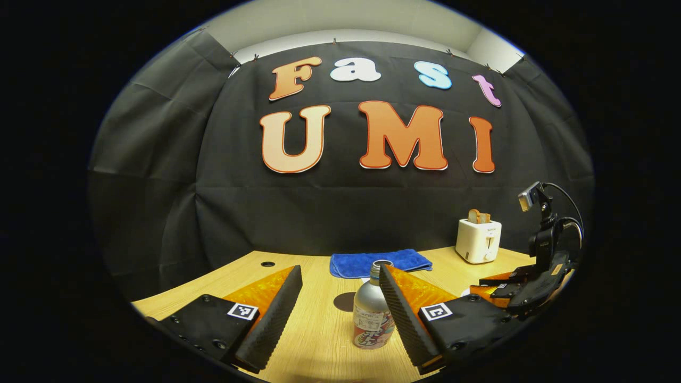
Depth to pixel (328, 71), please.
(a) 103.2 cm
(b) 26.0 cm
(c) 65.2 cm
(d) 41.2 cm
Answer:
c
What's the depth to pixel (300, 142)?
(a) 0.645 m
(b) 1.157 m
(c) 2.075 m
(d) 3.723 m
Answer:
a
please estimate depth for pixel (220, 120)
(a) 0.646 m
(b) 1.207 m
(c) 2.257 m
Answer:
a
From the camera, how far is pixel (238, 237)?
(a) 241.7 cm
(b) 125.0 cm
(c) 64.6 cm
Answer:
c
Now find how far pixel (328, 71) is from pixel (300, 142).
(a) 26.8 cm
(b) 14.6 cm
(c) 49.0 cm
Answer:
c
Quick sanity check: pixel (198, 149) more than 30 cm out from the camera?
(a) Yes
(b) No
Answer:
a
